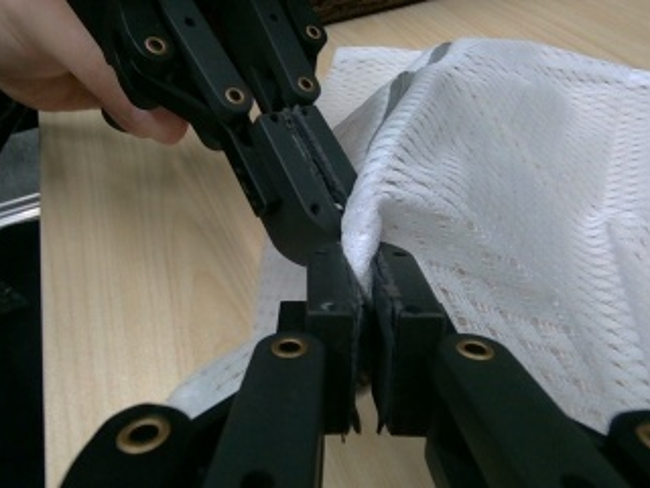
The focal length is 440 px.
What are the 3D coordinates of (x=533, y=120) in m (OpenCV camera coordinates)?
(0.100, -0.059, 0.214)

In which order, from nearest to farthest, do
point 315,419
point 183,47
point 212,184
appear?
point 315,419 → point 183,47 → point 212,184

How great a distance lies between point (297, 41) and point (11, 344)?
25.9cm

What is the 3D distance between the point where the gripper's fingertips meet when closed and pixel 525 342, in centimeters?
6.4

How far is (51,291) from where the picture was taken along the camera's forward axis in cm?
19.3

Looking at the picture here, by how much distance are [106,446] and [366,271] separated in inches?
2.29

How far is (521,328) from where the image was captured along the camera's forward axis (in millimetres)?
141

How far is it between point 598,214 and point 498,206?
0.189 feet

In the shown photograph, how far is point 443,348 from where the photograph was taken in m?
0.07

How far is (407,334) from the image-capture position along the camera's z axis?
0.241ft

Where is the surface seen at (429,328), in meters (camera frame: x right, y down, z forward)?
(0.017, 0.014, 0.073)

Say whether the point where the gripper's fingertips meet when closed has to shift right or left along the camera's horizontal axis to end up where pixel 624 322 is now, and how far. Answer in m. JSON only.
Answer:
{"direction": "right", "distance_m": 0.104}

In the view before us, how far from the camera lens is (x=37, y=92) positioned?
0.17 m

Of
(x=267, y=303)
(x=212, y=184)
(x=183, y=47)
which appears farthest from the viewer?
(x=212, y=184)

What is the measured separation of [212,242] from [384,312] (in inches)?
5.61

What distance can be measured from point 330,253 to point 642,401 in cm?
11.0

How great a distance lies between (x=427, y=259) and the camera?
0.13 m

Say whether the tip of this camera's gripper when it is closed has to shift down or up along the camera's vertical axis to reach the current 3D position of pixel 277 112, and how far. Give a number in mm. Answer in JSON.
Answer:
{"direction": "up", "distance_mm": 46}

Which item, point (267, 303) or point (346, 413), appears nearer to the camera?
point (346, 413)

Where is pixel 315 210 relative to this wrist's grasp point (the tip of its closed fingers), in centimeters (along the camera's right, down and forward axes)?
(-0.8, -1.5, 0.0)

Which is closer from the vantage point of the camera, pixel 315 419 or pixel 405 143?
pixel 315 419

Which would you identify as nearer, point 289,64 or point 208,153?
point 289,64

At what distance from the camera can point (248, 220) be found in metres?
0.21

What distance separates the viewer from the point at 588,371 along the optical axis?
5.48 inches

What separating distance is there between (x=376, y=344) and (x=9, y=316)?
0.29m

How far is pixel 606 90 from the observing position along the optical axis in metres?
0.23

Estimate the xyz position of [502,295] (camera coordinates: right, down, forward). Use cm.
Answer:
(5.9, 1.7, 14.8)
